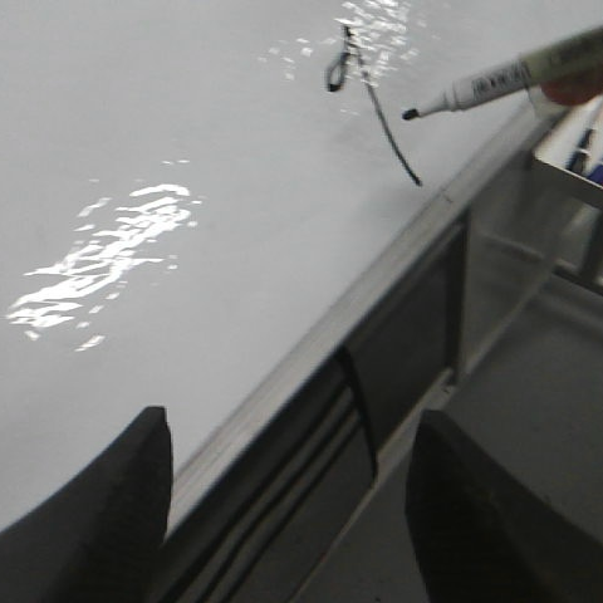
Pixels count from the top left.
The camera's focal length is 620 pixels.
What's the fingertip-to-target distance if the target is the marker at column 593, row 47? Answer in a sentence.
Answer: Right now, the marker at column 593, row 47 is 0.224m from the gripper tips.
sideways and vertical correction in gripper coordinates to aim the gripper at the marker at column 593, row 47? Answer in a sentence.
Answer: The sideways and vertical offset from the gripper's axis to the marker at column 593, row 47 is 0.126m to the right and 0.070m up.
